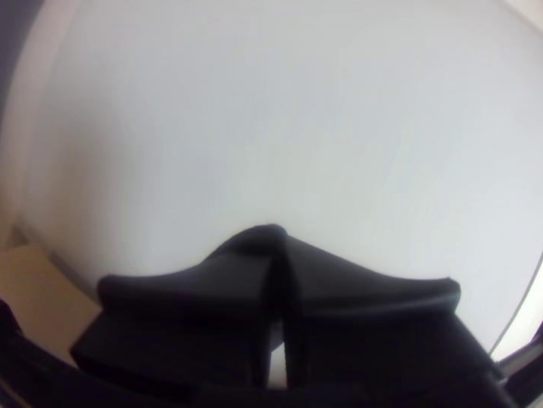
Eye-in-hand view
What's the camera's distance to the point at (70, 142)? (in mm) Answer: Roughly 654 mm.
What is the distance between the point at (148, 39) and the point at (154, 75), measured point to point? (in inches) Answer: Roughly 5.0 in.
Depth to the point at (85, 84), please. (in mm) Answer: Roughly 621 mm.
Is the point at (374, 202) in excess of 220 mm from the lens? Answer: Yes.
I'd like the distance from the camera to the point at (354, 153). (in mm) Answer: Roughly 514 mm.
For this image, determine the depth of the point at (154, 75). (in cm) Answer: Roughly 57.1 cm.
